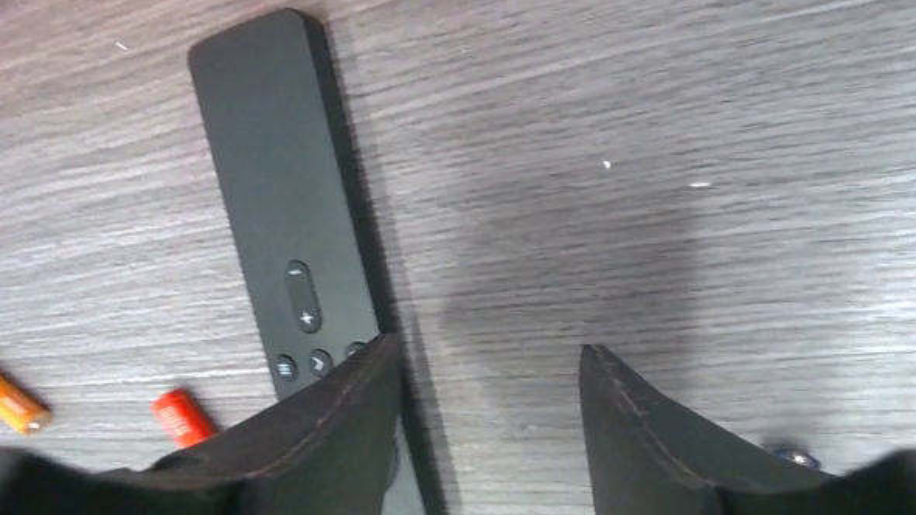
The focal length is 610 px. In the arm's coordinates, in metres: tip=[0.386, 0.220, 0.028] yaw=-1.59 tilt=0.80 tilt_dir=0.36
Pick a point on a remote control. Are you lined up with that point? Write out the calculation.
Remote control: pixel (264, 73)
Going straight down, the gripper lands at: (502, 345)
Offset right in the picture ≈ -0.059 m
Offset up in the picture ≈ 0.070 m
Picture right, in the arm's axes = (cos(yaw), sin(yaw)) = (cos(-1.59), sin(-1.59)) = (-0.019, -1.000)
Picture up, in the arm's axes = (-sin(yaw), cos(yaw)) = (1.000, -0.019)
Move = offset right × picture right + offset up × picture up = -0.059 × (-0.019, -1.000) + 0.070 × (1.000, -0.019) = (0.071, 0.058) m
Target = tip + move = (0.386, 0.220) + (0.071, 0.058) = (0.457, 0.278) m
Distance to move = √(0.071² + 0.058²) = 0.092 m
Lined up (within 0.02 m)? 0.092 ≥ 0.02, so no
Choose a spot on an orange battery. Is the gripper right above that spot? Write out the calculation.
Orange battery: pixel (177, 410)
Going straight down, the gripper lands at: (502, 345)
Offset right in the picture ≈ -0.107 m
Offset up in the picture ≈ -0.030 m
Picture right, in the arm's axes = (cos(yaw), sin(yaw)) = (cos(-1.59), sin(-1.59)) = (-0.019, -1.000)
Picture up, in the arm's axes = (-sin(yaw), cos(yaw)) = (1.000, -0.019)
Move = offset right × picture right + offset up × picture up = -0.107 × (-0.019, -1.000) + (-0.030) × (1.000, -0.019) = (-0.028, 0.108) m
Target = tip + move = (0.386, 0.220) + (-0.028, 0.108) = (0.358, 0.328) m
Distance to move = √((-0.028)² + 0.108²) = 0.112 m
Lined up (within 0.02 m)? 0.112 ≥ 0.02, so no
